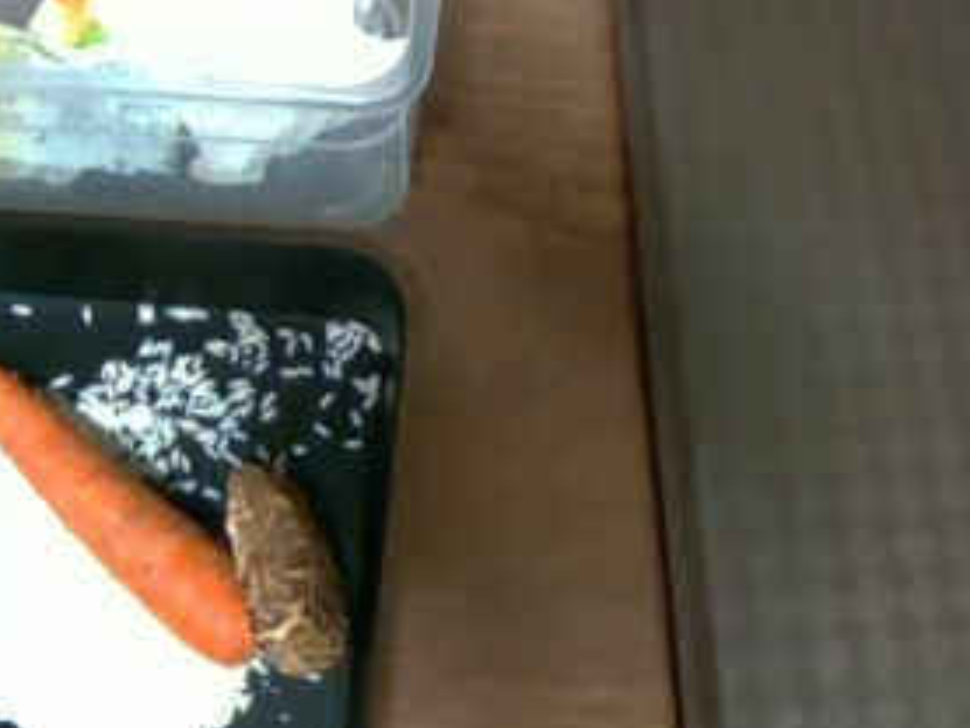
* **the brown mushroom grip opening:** 3 centimetres.
